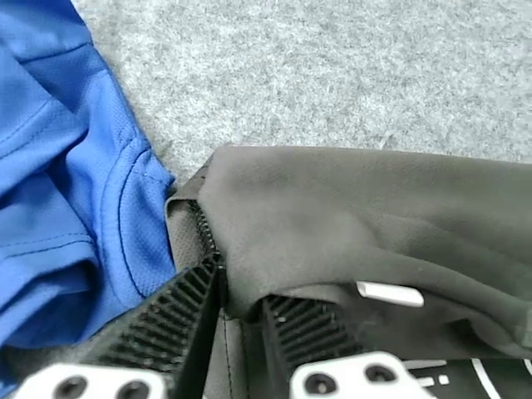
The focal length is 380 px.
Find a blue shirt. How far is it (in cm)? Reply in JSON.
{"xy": [66, 166], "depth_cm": 16.0}
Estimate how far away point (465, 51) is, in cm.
18.8
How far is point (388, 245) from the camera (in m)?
0.128
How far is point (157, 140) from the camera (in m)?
0.178
